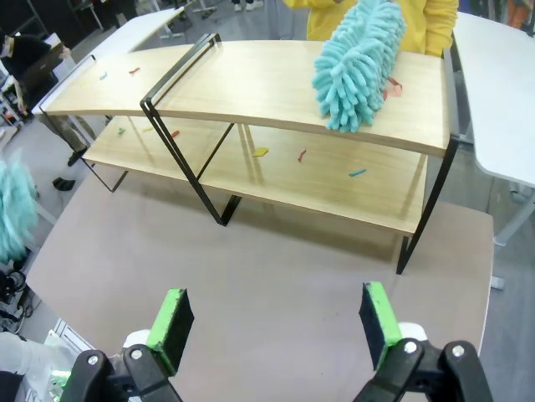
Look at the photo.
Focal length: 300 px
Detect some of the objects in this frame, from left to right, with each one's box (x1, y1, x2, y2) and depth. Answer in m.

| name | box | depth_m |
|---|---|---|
| white table | [28, 175, 492, 402] | 0.580 |
| white table | [32, 8, 184, 115] | 1.516 |
| wooden shelf | [47, 41, 450, 156] | 0.390 |
| wooden shelf | [84, 116, 228, 180] | 0.694 |
| wooden shelf | [200, 125, 427, 235] | 0.474 |
| yellow paper scrap | [252, 147, 269, 157] | 0.571 |
| red paper scrap | [383, 77, 403, 100] | 0.332 |
| white table | [454, 13, 535, 245] | 0.824 |

